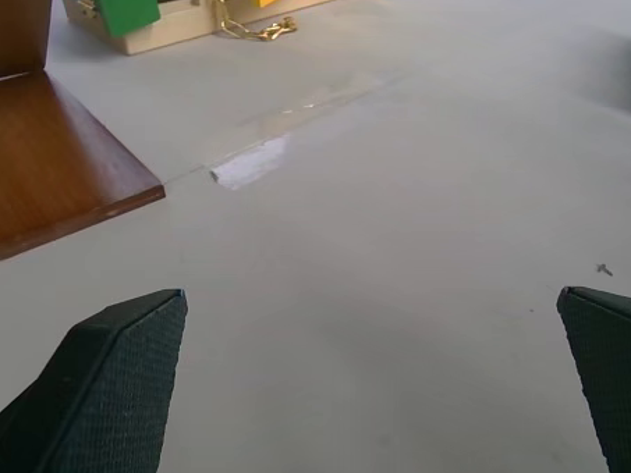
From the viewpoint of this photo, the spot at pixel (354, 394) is 0.18 m away.
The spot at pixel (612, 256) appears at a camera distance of 0.24 m.
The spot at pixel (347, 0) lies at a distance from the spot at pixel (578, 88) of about 0.23 m.
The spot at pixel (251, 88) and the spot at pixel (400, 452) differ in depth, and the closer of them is the spot at pixel (400, 452).
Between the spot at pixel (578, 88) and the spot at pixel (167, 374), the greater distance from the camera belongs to the spot at pixel (578, 88).
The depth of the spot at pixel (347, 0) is 0.51 m.
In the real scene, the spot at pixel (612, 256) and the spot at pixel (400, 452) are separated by 0.15 m, point to point.
